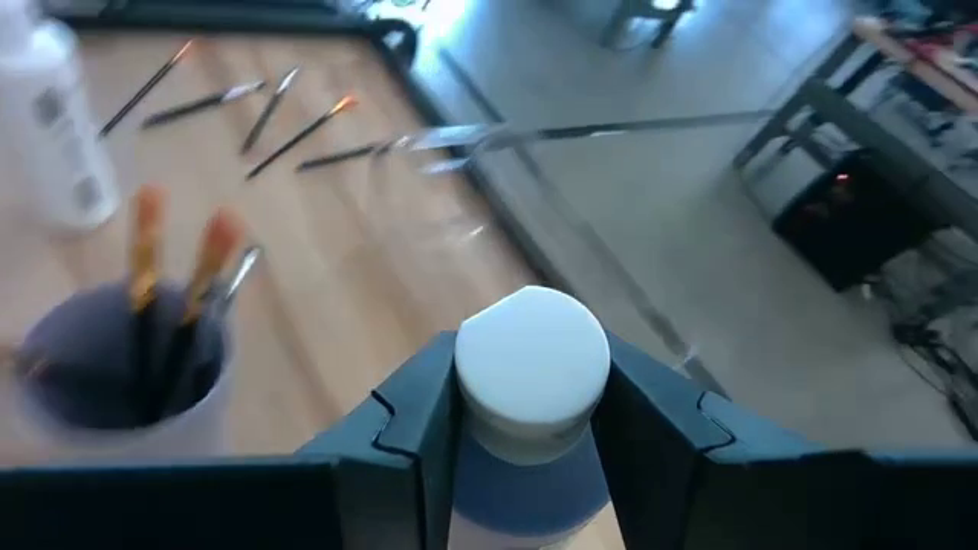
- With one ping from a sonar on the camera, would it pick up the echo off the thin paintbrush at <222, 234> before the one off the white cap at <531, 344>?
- No.
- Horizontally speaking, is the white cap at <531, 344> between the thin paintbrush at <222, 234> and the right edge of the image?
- Yes.
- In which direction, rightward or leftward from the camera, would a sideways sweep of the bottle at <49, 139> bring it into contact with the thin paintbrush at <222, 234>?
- Rightward.
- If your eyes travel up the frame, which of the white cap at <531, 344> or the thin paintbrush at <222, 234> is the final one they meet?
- The thin paintbrush.
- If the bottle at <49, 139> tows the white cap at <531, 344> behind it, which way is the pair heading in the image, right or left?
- Left.
